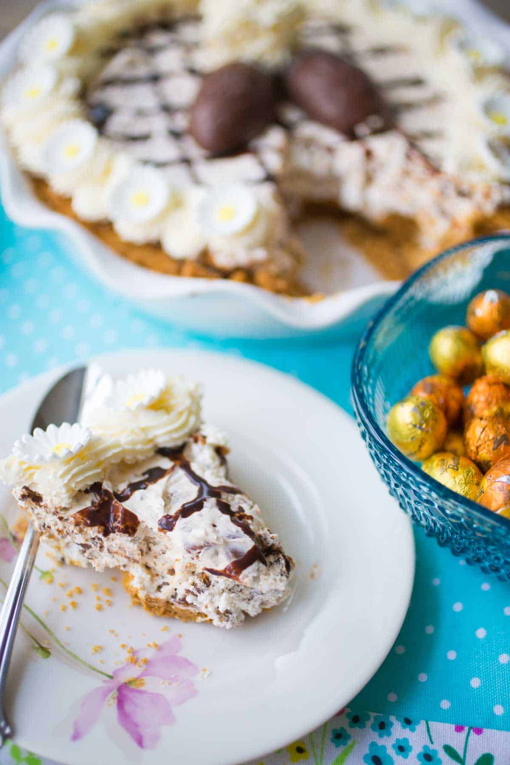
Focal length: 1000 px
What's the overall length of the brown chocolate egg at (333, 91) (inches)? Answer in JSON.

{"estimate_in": 2.1}

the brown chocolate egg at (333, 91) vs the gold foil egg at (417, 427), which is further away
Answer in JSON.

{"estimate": "brown chocolate egg"}

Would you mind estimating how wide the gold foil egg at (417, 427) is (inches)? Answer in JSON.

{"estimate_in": 0.8}

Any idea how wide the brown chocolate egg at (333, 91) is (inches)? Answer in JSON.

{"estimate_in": 1.2}

